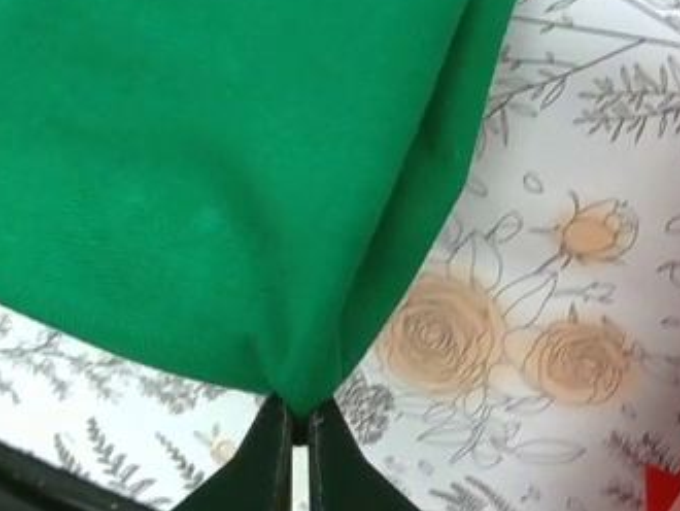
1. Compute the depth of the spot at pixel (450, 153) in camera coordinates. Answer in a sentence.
The spot at pixel (450, 153) is at a depth of 220 mm.
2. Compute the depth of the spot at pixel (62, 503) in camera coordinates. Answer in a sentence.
The spot at pixel (62, 503) is at a depth of 320 mm.
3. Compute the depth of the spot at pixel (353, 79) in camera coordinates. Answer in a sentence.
The spot at pixel (353, 79) is at a depth of 221 mm.
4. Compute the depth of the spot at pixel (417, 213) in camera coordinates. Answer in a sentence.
The spot at pixel (417, 213) is at a depth of 227 mm.
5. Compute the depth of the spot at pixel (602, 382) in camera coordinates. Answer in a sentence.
The spot at pixel (602, 382) is at a depth of 232 mm.
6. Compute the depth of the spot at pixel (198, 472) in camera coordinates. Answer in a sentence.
The spot at pixel (198, 472) is at a depth of 290 mm.
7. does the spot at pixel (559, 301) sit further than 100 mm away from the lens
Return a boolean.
true
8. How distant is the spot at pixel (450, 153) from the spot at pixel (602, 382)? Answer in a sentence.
From the spot at pixel (602, 382) to the spot at pixel (450, 153) it is 79 mm.
